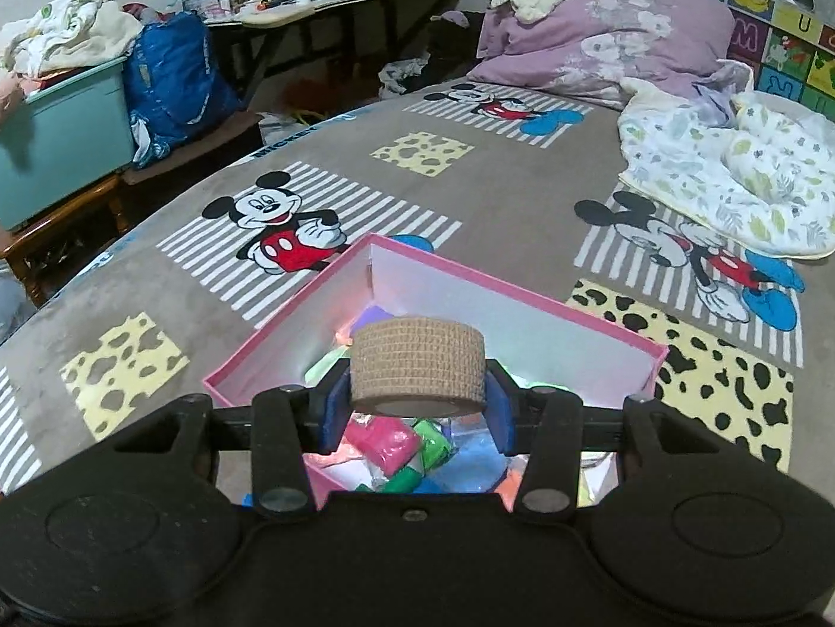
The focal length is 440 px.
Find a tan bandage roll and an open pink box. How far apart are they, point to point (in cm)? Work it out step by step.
Tan bandage roll: at (417, 371), depth ~ 11.4 cm
Open pink box: at (269, 355), depth ~ 33.6 cm
Difference across the image ~ 12.4 cm
Depth difference = 33.6 - 11.4 = 22.2 cm
Distance = sqrt(difference across the image**2 + depth difference**2) = sqrt(12.4**2 + 22.2**2) = 25.4 cm
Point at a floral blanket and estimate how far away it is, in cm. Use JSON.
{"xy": [741, 169], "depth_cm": 62.7}
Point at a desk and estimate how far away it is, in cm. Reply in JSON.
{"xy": [323, 3], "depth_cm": 111.8}
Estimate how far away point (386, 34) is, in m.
1.865
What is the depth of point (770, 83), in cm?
103.3
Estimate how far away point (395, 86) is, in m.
1.591
